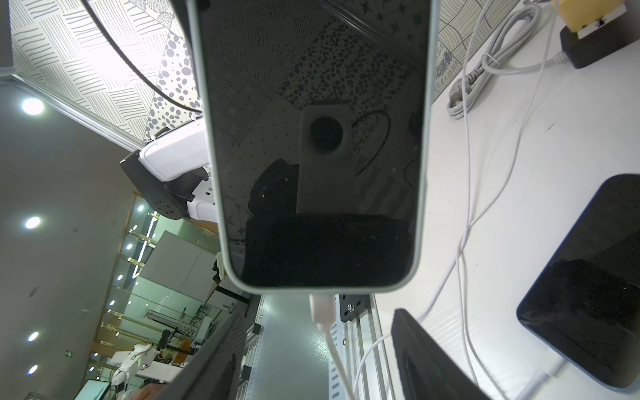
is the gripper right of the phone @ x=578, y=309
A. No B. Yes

A

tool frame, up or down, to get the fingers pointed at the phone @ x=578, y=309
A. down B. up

A

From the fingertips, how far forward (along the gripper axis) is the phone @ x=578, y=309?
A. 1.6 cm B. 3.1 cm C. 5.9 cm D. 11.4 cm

C

